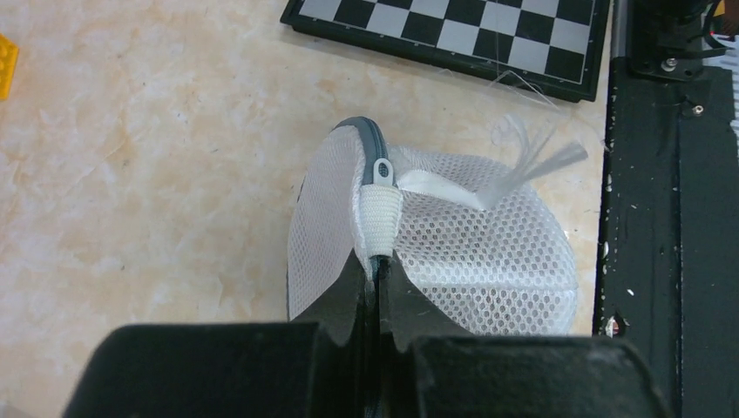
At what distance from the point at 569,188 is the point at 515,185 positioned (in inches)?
7.53

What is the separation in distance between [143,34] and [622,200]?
0.511 m

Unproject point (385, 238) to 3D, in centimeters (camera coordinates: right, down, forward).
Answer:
(0.3, 0.9, 12.2)

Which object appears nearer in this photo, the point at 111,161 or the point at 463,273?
the point at 463,273

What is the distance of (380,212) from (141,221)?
0.300m

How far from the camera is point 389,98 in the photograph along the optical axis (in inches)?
14.74

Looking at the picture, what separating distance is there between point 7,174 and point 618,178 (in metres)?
0.571

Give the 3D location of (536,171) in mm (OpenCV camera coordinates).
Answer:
(146, -34, 341)

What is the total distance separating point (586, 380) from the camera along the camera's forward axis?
0.030m

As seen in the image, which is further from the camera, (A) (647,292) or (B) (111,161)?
(B) (111,161)

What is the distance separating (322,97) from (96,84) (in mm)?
232

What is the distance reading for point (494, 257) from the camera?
169mm

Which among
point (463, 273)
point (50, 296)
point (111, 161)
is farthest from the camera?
point (111, 161)

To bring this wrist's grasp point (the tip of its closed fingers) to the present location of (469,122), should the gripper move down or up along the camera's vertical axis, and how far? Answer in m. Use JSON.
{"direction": "up", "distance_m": 0.104}

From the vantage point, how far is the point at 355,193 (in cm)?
12.7

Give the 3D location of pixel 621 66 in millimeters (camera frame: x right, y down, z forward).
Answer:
(254, -147, 384)

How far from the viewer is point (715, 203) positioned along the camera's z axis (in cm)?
33.5

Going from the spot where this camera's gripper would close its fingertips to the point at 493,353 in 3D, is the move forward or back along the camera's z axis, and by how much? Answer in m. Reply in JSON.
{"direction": "back", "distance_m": 0.117}

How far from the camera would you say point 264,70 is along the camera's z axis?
385 mm

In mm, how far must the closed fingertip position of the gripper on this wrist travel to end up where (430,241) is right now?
31

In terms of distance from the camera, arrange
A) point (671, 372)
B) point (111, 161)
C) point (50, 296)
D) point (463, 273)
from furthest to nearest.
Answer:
point (111, 161) → point (50, 296) → point (671, 372) → point (463, 273)

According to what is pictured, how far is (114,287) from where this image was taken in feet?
1.045

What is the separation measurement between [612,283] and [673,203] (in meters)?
0.099

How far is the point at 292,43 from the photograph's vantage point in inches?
15.55

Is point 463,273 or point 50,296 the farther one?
point 50,296

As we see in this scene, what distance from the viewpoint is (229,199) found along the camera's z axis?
342 mm

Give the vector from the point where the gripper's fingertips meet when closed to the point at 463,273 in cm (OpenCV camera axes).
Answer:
(3.8, 0.9, 1.5)
